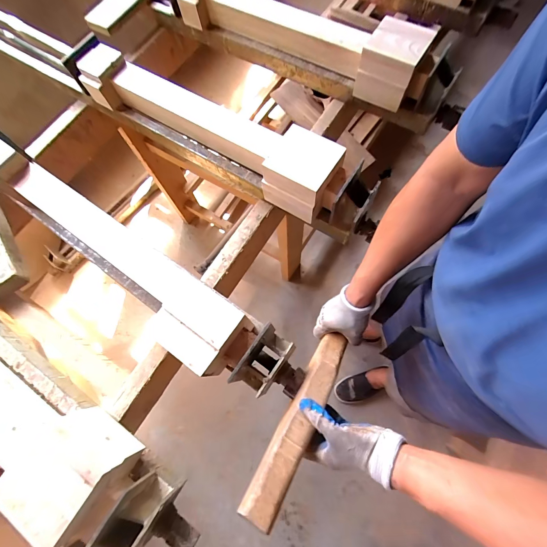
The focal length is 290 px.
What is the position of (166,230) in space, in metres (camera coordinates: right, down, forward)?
(-0.560, -0.223, 1.494)

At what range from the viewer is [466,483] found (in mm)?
323

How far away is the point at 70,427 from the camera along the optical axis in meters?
0.426

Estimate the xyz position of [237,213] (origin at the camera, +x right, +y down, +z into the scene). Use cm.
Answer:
(-18.7, -30.7, 146.7)

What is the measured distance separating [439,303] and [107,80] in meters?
0.825

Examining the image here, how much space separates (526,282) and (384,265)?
226mm

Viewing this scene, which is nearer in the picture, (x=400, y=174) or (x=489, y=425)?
(x=489, y=425)

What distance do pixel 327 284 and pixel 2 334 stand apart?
1.132 m

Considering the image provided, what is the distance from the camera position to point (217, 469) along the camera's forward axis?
1.177m

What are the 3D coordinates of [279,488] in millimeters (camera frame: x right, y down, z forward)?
(8, 294, 391)

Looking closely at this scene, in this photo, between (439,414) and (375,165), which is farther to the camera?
(375,165)

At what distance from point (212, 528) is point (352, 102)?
1528 millimetres

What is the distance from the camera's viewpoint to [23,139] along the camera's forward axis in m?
1.318

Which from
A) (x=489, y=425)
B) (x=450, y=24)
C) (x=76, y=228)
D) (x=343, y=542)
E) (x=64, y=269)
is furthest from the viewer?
(x=64, y=269)

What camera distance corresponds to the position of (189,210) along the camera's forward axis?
4.603 ft

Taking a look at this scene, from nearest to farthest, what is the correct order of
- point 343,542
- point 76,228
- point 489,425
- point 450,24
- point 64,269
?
point 489,425
point 76,228
point 450,24
point 343,542
point 64,269

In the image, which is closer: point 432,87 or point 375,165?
point 432,87

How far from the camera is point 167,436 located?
3.848 feet

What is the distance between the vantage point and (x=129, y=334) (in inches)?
52.98

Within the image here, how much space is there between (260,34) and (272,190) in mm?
488

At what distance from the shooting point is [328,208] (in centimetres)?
58.7

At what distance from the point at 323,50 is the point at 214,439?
4.583 feet

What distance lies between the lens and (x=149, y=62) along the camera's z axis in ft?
3.114
